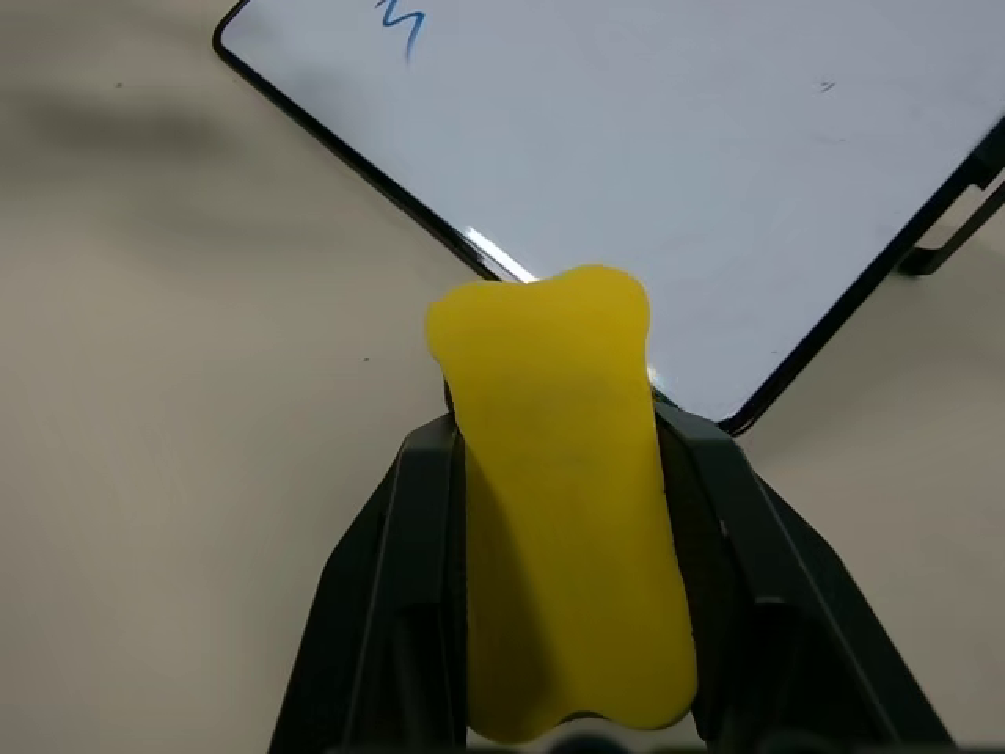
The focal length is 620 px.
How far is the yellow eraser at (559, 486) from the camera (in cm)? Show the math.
Real span ≈ 6.0 cm
Opposite edges: (537, 283), (584, 713)
Apparent span = √((584 − 537)² + (713 − 283)²) = 433 px
Depth = focal length × real span ÷ apparent span = 620 × 6.0 ÷ 433 = 8.6 cm
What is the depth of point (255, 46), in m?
0.263
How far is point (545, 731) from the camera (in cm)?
7.4
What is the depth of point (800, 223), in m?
0.175
